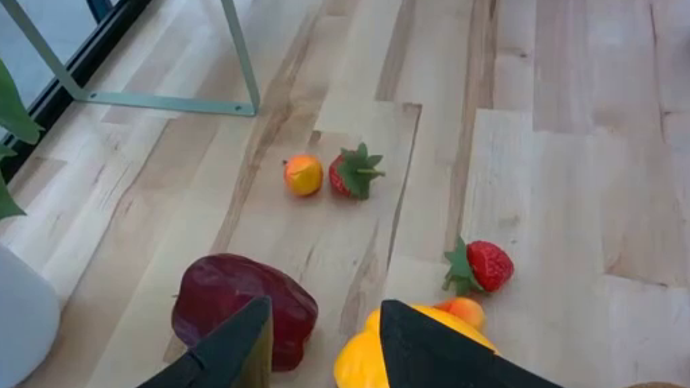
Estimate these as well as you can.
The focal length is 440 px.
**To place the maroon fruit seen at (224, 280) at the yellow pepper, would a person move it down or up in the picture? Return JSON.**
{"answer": "down"}

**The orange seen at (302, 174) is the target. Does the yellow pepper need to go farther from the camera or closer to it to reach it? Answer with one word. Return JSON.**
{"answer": "farther"}

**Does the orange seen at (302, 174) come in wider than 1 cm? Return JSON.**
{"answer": true}

